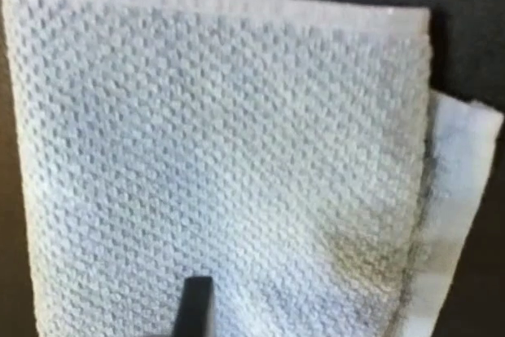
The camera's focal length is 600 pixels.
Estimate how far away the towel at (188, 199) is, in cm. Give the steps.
Actual size ~ 16.1 cm
Edge pixels: (22, 183), (467, 228)
Apparent size = sqrt((467 - 22)**2 + (228 - 183)**2) = 447 px
Distance = focal length * actual size / apparent size = 600 * 16.1 / 447 = 21.6 cm
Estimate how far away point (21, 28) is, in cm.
19.7
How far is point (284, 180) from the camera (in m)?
0.21
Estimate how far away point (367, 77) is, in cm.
18.8
